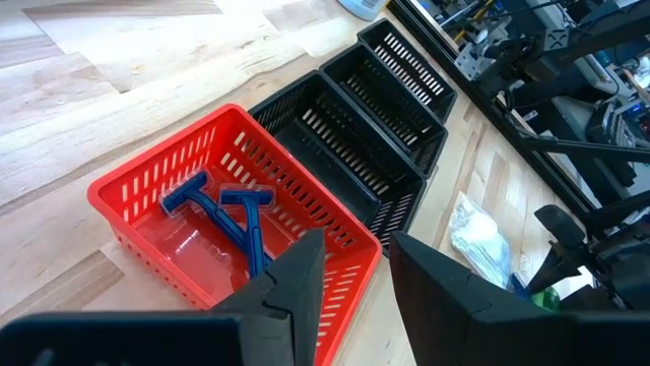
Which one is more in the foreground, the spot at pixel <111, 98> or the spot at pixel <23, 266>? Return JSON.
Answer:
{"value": "spot at pixel <23, 266>"}
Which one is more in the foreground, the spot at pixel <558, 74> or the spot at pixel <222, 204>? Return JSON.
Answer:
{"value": "spot at pixel <222, 204>"}
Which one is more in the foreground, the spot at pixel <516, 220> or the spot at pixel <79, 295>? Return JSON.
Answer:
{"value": "spot at pixel <79, 295>"}
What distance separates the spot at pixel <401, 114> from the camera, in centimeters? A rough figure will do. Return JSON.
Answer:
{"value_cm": 42}
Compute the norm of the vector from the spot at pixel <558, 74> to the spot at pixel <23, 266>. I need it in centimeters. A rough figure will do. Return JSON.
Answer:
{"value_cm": 72}
